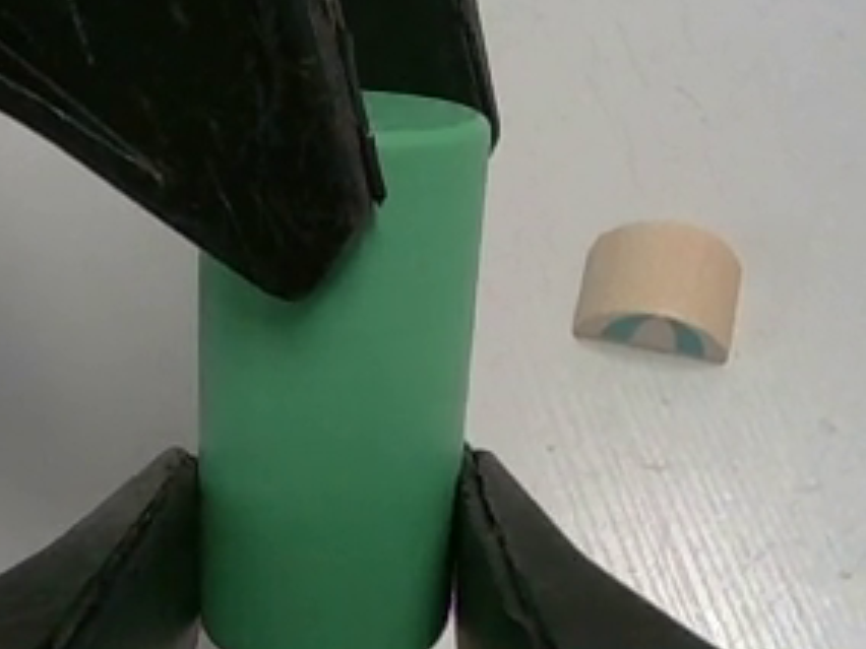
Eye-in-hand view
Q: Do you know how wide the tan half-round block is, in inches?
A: 1.7 inches
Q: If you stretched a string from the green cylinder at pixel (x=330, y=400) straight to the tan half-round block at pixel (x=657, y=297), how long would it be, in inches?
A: 8.5 inches
